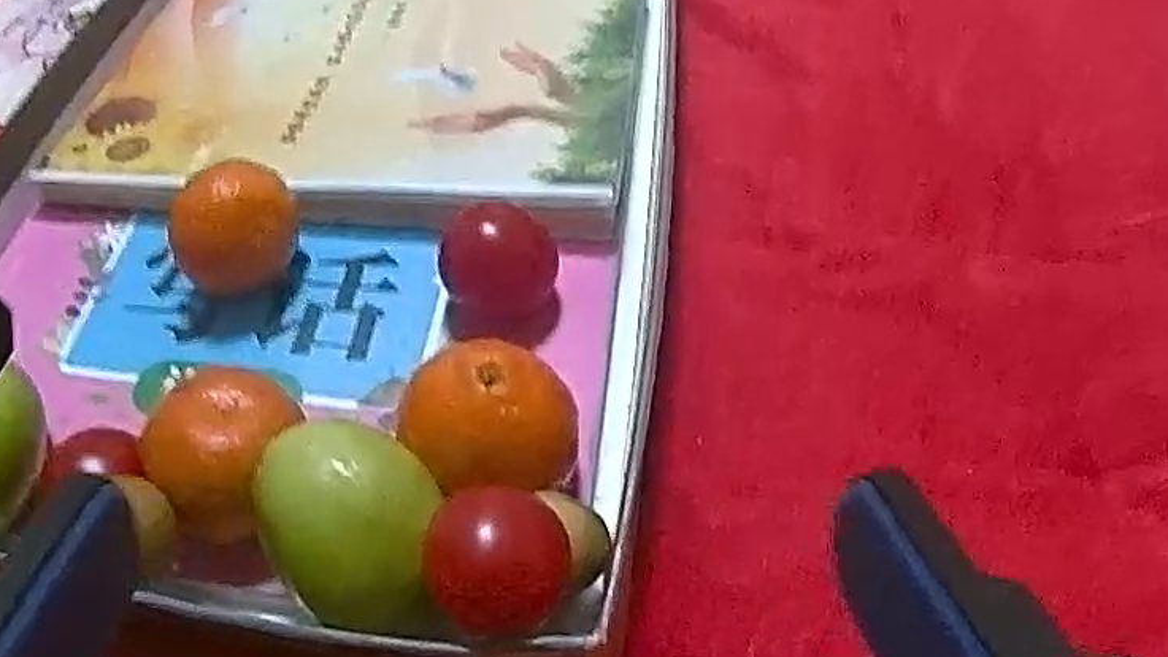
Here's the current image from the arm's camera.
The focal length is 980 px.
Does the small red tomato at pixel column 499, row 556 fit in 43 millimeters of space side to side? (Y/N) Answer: Y
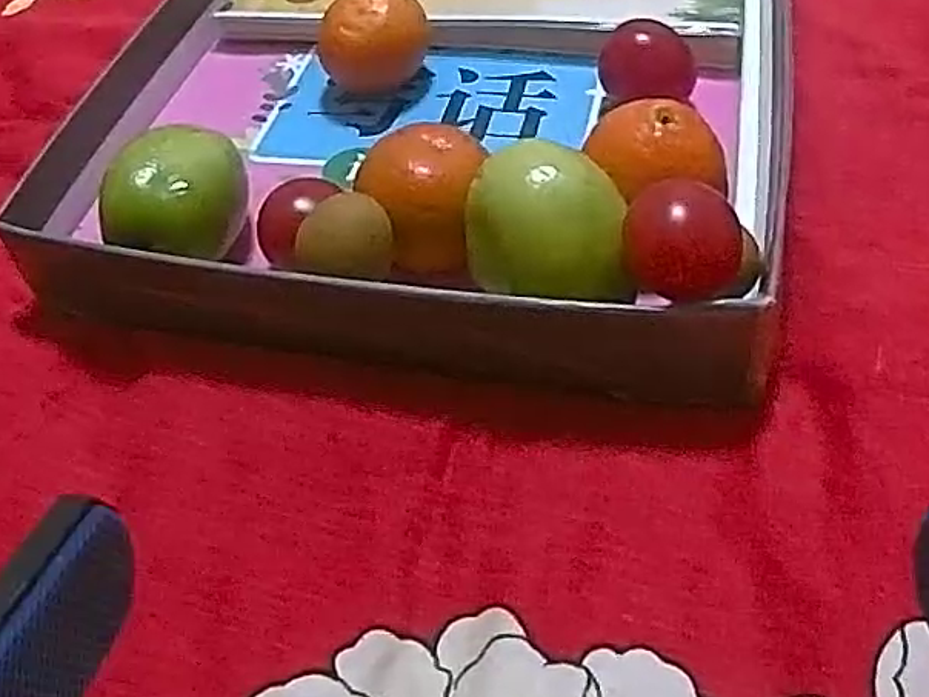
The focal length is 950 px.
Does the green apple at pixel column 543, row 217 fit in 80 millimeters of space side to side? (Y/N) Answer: Y
